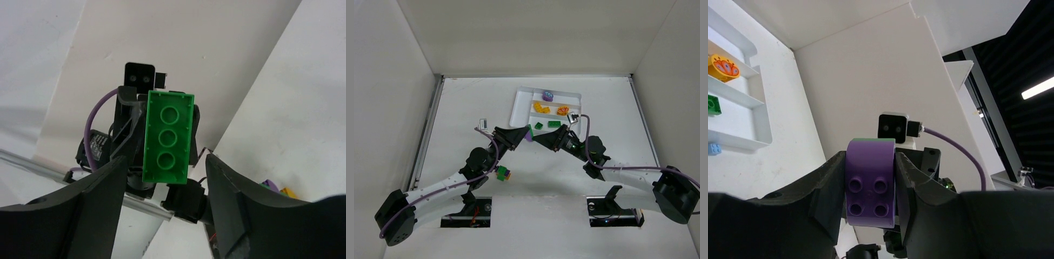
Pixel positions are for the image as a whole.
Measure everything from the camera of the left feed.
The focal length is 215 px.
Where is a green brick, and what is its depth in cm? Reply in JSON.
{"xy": [168, 138], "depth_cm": 14.7}
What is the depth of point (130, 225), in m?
0.903
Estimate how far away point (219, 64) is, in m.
0.696
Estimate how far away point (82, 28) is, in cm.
61.3
